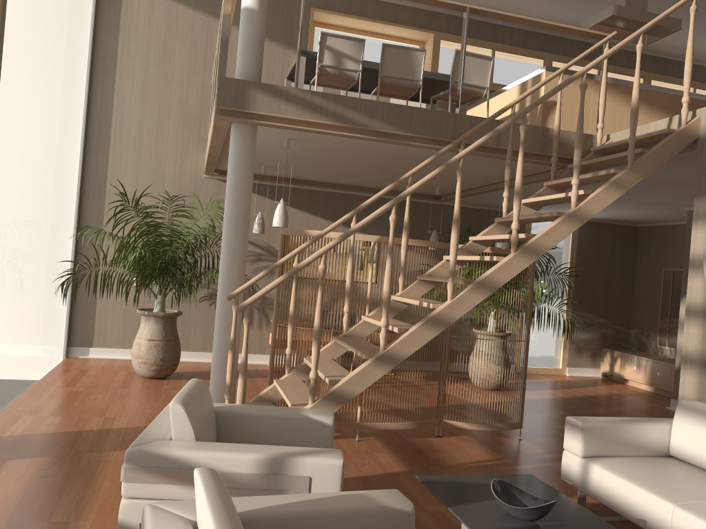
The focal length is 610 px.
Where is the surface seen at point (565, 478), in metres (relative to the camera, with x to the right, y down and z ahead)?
(1.28, 1.29, 3.69)

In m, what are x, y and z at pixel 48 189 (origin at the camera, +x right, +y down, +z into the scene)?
(-2.92, -0.72, 5.86)

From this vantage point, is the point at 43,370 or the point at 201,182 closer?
the point at 43,370

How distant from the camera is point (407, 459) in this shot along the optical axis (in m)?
4.48

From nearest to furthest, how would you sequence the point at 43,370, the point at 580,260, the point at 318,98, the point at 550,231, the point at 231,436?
1. the point at 231,436
2. the point at 550,231
3. the point at 318,98
4. the point at 43,370
5. the point at 580,260

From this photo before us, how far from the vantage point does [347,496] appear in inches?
83.7

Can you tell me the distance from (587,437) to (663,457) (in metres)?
0.52

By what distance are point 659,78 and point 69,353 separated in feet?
30.9

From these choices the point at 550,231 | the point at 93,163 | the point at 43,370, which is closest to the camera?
the point at 550,231

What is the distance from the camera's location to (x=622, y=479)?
3240 millimetres

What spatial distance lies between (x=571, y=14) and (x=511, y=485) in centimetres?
748

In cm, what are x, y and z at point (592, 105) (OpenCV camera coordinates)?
(255, -170, 650)

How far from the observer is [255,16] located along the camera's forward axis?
4.68 m

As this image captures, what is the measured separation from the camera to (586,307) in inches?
368

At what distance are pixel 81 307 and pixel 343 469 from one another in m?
5.96

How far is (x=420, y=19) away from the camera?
858 centimetres

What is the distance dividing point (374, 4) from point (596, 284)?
5277 millimetres

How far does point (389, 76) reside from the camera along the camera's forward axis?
5787mm

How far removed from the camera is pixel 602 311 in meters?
9.44

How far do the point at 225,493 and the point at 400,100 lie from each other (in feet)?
20.7

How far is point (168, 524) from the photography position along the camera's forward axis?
1.79 m

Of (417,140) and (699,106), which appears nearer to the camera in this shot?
(417,140)

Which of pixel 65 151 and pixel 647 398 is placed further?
pixel 647 398
